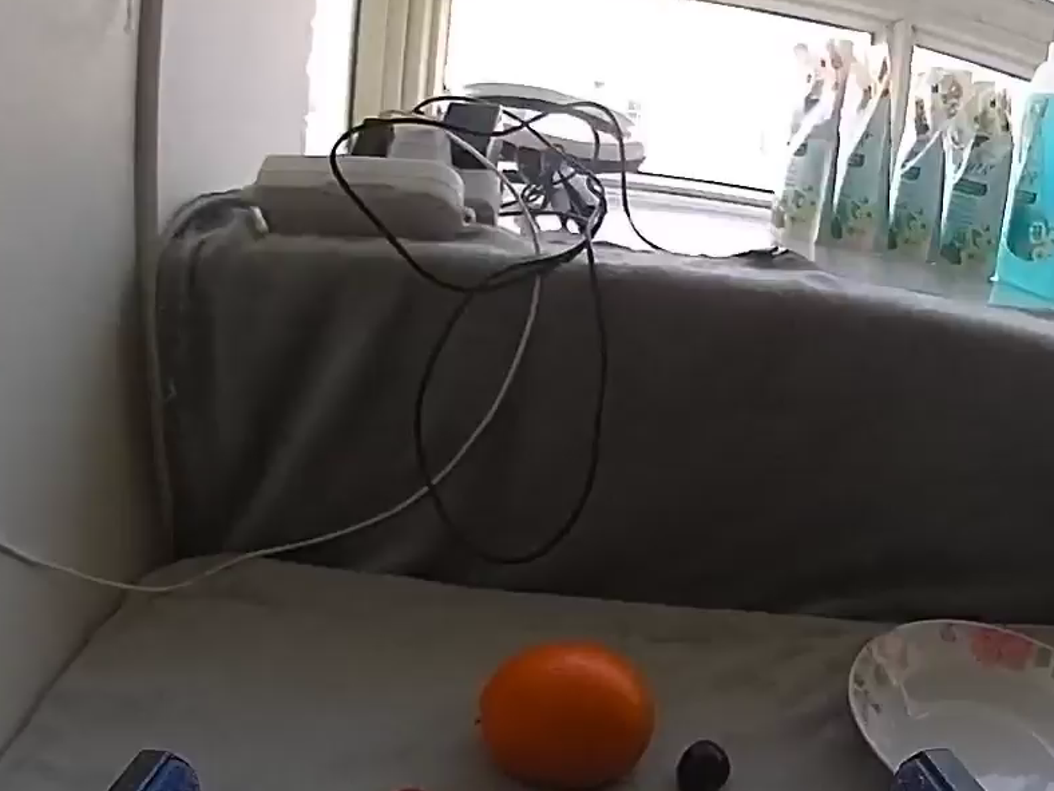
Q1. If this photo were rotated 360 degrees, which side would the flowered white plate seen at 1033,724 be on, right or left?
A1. right

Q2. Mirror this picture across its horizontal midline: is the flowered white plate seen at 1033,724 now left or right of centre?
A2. right

